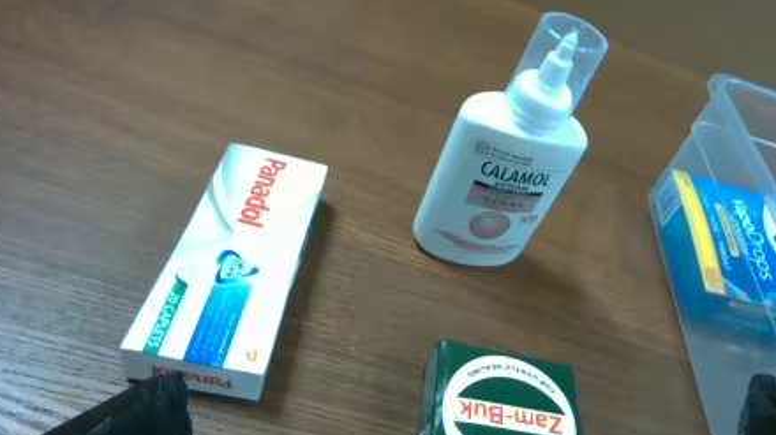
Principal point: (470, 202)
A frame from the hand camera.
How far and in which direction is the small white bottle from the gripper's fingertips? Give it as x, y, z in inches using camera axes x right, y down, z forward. [0.8, -2.3, 6.1]
